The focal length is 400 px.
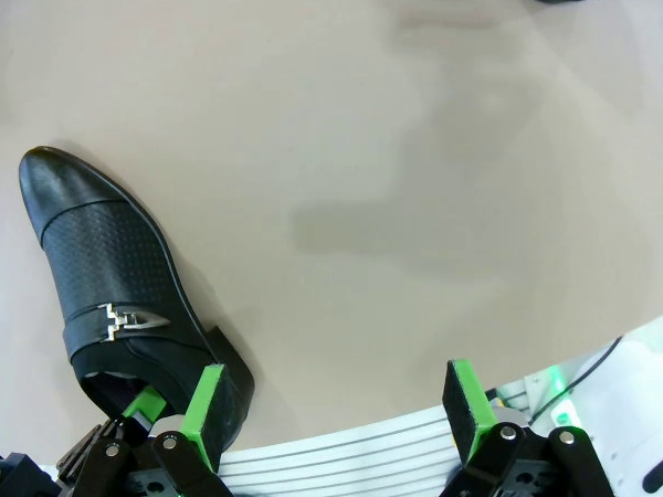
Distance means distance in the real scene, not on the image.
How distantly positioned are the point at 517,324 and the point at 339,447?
1.209ft

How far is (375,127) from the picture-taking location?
23.7 centimetres

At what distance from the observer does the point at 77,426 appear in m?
0.394

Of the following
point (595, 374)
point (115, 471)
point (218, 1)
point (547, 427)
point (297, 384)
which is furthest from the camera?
point (547, 427)

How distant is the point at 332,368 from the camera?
0.305 meters

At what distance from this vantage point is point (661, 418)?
0.293m

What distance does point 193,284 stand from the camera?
0.292 meters

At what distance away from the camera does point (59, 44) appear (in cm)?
23.2

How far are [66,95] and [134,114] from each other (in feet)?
0.230

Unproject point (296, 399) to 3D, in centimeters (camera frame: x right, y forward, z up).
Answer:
(-2.9, 32.2, -12.7)

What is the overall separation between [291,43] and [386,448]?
52.0 cm

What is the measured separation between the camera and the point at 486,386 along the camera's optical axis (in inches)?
11.68

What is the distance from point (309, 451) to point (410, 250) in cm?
41.6

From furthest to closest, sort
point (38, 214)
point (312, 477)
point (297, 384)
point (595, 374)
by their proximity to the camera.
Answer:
point (312, 477), point (595, 374), point (297, 384), point (38, 214)

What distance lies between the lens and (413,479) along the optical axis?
21.33 inches

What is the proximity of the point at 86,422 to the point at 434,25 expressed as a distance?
52.2 centimetres

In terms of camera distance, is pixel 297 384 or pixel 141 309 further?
pixel 297 384

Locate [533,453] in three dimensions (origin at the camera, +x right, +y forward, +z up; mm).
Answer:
(50, 82, -51)

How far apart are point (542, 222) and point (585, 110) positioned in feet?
0.268

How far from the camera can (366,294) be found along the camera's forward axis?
0.278m

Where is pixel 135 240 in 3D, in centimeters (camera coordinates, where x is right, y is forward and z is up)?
(-13.3, 25.1, 0.6)

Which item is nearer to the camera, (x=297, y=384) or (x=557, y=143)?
(x=557, y=143)

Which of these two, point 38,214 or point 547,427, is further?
point 547,427
